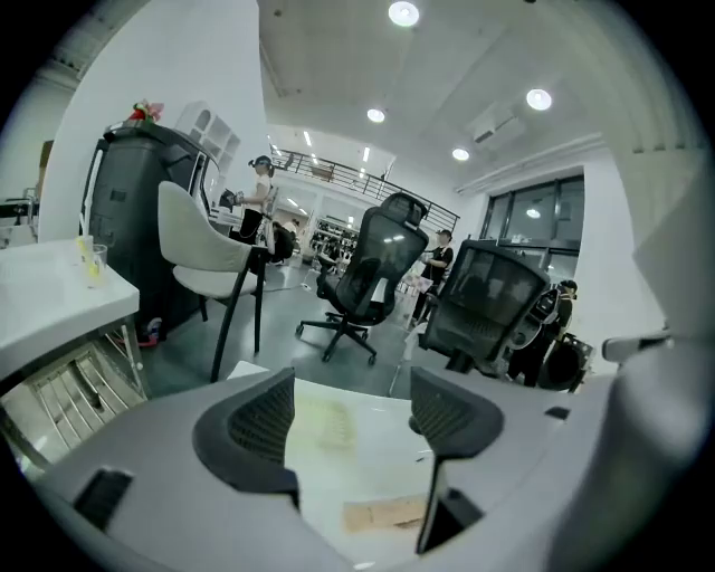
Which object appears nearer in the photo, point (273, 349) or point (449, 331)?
point (449, 331)

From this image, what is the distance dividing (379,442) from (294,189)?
6.67 metres

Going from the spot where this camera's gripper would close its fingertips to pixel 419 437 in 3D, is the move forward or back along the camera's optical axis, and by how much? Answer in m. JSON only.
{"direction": "forward", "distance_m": 0.124}

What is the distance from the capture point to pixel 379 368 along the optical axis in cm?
121.1

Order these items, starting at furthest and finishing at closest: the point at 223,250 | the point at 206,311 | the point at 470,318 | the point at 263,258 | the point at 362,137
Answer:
the point at 362,137, the point at 206,311, the point at 470,318, the point at 263,258, the point at 223,250

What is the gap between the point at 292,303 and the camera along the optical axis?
72.70 inches

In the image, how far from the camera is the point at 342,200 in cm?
554.8

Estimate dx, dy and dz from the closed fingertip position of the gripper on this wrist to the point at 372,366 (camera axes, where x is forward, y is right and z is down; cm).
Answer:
(108.9, 12.1, 55.2)

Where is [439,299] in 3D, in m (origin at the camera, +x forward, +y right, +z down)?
(0.851, 0.451, 0.071)

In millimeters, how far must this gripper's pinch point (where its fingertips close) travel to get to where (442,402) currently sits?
59

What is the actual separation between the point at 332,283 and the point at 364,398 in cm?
94.0

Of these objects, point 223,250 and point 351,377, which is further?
point 351,377

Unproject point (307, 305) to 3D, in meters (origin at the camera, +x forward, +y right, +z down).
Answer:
(1.941, -0.562, 0.221)

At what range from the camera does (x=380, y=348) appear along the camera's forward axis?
5.024 ft

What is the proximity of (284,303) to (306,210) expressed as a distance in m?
4.95

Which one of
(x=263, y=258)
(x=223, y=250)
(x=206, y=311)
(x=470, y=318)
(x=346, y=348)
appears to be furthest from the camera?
(x=346, y=348)

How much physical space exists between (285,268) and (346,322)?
8.531ft

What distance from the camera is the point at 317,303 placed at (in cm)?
211.8

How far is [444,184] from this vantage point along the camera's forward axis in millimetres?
5613

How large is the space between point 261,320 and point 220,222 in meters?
1.38

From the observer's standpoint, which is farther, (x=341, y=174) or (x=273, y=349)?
(x=341, y=174)

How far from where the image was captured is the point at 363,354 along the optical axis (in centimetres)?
132.7

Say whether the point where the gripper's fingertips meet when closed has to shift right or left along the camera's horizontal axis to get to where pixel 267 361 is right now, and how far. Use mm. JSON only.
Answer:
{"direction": "left", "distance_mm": 521}

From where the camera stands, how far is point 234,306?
1.989 feet

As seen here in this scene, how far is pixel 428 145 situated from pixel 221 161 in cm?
610.7

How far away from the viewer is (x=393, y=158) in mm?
5437

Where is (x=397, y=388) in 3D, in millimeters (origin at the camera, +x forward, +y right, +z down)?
(1026, 282, 687)
